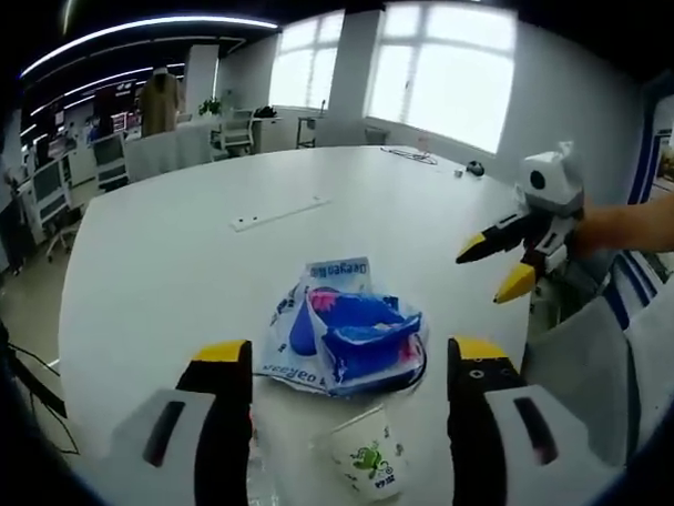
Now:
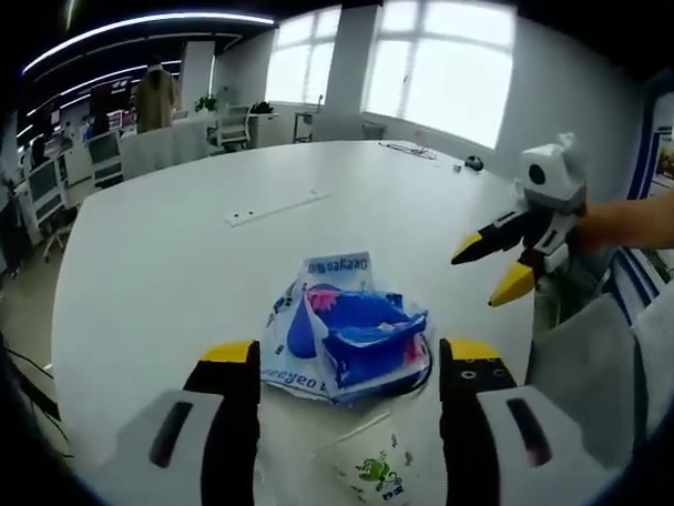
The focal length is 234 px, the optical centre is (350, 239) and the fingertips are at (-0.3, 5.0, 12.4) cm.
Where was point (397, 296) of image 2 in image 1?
[393, 299]
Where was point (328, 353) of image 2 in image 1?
[328, 350]
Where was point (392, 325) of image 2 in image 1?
[388, 325]
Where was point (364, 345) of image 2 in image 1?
[360, 343]
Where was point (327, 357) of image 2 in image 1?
[326, 353]
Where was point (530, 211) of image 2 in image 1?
[531, 214]
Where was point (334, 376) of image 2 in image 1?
[332, 371]
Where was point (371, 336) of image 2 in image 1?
[367, 335]
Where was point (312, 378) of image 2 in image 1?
[312, 374]
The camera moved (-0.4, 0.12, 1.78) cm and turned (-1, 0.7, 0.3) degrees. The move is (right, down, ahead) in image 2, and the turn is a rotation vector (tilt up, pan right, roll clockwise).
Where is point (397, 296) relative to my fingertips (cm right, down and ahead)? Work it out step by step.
In image 1: (393, 299)
Lens distortion: small
Corrected for the turn = (393, 299) rotated by (1, -0.7, -0.3) degrees = (390, 294)
Parallax in x = 390 - 397 = -7 px, too small to triangulate
Depth by eye ≈ 27.7 cm
Right of the camera ≈ 5.8 cm
Down from the camera ≈ 7.0 cm
From the fingertips = (right, down, depth) - fingertips = (5.8, 7.0, 27.7) - (-0.3, 5.0, 12.4) = (6.1, 2.0, 15.3) cm
Between the fingers? no
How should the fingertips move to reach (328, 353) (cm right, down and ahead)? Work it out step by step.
In image 1: (328, 350)
Lens distortion: small
Corrected for the turn = (328, 350) rotated by (1, -0.7, -0.3) degrees = (326, 345)
Parallax in y = 345 - 353 = -8 px, too small to triangulate
Depth by eye ≈ 17.4 cm
Right of the camera ≈ -1.7 cm
Down from the camera ≈ 9.2 cm
From the fingertips = (right, down, depth) - fingertips = (-1.7, 9.2, 17.4) - (-0.3, 5.0, 12.4) = (-1.4, 4.2, 5.0) cm
Between the fingers? no
